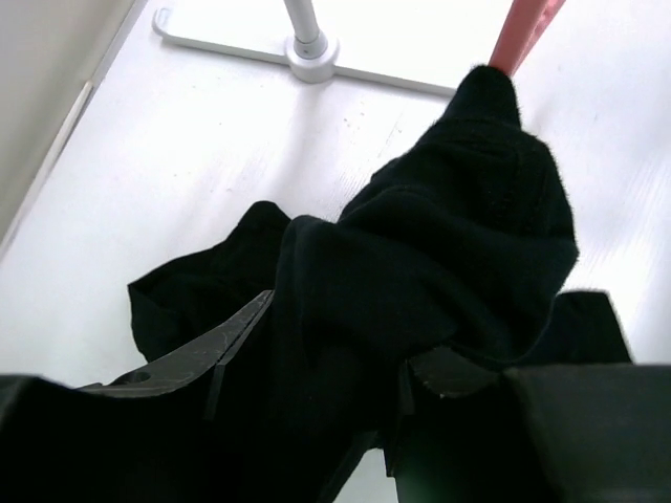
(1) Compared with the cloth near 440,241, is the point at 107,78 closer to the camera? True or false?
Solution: False
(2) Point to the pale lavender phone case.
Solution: This image doesn't seem to have a pale lavender phone case in it.
